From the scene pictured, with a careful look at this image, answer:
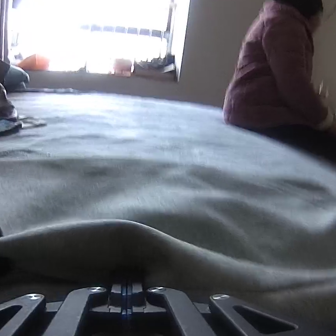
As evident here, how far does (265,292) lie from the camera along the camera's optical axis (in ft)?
0.422

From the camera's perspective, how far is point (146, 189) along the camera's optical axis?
0.835 ft

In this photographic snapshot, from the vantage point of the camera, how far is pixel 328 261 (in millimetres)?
189

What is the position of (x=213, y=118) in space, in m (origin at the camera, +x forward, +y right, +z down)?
(1.173, 0.186, -0.202)

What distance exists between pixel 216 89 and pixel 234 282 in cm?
234.4

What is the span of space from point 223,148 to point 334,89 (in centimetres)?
184.5

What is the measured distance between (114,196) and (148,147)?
1.029ft

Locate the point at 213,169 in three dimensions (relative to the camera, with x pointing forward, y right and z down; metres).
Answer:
(0.318, 0.051, 0.001)

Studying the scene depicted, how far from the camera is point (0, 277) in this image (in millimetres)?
132

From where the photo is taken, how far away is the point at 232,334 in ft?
0.227

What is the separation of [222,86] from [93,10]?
1540mm

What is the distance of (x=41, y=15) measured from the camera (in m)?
2.370

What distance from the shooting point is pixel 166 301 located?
0.298 feet

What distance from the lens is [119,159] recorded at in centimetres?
31.5

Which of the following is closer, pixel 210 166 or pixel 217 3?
pixel 210 166

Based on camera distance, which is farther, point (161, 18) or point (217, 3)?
point (161, 18)

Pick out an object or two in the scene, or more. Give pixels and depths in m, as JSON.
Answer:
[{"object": "grey garment", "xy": [173, 205], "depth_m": 0.228}]

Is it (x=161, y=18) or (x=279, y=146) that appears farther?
(x=161, y=18)
